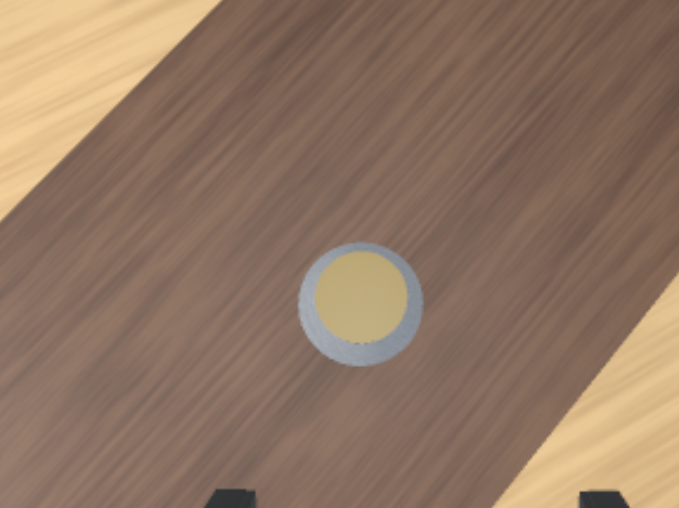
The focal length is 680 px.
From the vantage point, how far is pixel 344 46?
1.127ft

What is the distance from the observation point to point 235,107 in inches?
13.41

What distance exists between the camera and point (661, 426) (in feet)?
1.023

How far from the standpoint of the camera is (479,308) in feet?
1.059

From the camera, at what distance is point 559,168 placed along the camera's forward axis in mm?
331
